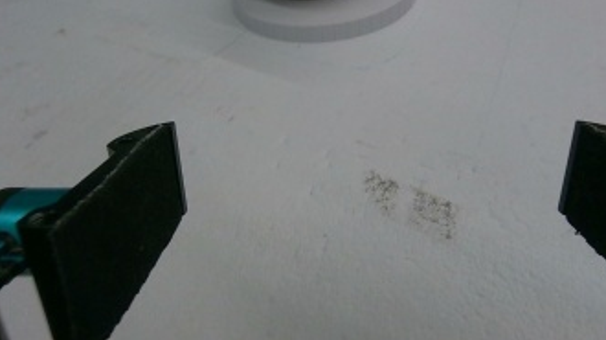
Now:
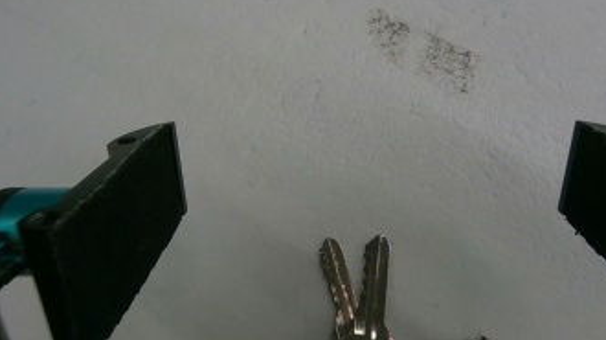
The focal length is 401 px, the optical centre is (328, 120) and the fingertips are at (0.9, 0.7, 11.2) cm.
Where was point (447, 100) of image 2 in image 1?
[435, 246]
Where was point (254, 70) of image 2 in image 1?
[270, 228]
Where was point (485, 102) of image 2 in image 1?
[468, 245]
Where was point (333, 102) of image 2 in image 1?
[339, 253]
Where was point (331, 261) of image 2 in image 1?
out of view
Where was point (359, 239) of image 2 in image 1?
out of view
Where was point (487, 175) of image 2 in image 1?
[478, 313]
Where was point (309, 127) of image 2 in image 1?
[319, 278]
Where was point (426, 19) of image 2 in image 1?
[411, 176]
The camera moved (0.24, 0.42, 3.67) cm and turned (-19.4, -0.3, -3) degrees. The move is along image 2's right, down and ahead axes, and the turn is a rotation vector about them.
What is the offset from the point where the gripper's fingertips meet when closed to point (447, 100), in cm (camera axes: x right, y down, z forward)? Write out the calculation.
In image 1: (435, 246)
Lens distortion: small
Without the rotation = (435, 246) rotated by (19.4, 0.3, 3) degrees = (429, 112)
Shift in x = 429 - 447 = -18 px
Pixels from centre = 429 - 328 = 101 px
Depth = (focal length * move right - pixels from centre * move ahead) / shift = (401 * 0.24 - 101 * 3.67) / (-18) = (96.24 - 370.67) / (-18) = -274.43 / (-18) = 15.2 cm
Right of the camera = (x - centre x) * depth / focal length = (447 - 328) * 15.2 / 401 = 4.5 cm
Down from the camera = (y - centre y) * depth / focal length = (100 - 120) * 15.2 / 401 = -0.8 cm
From the fingertips = (right, down, depth) - fingertips = (4.5, -0.8, 15.2) - (0.9, 0.7, 11.2) = (3.6, -1.5, 4.0) cm
Between the fingers? no
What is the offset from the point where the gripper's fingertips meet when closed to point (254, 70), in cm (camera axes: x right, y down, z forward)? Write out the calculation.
In image 1: (270, 228)
Lens distortion: small
Without the rotation = (270, 228) rotated by (19.4, 0.3, 3) degrees = (272, 87)
Shift in x = 272 - 254 = 18 px
Pixels from centre = 272 - 328 = -56 px
Depth = (focal length * move right - pixels from centre * move ahead) / shift = (401 * 0.24 - (-56) * 3.67) / 18 = (96.24 - (-205.52)) / 18 = 301.76 / 18 = 16.8 cm
Right of the camera = (x - centre x) * depth / focal length = (254 - 328) * 16.8 / 401 = -3.1 cm
Down from the camera = (y - centre y) * depth / focal length = (70 - 120) * 16.8 / 401 = -2.1 cm
From the fingertips = (right, down, depth) - fingertips = (-3.1, -2.1, 16.8) - (0.9, 0.7, 11.2) = (-4.0, -2.8, 5.6) cm
Between the fingers? no
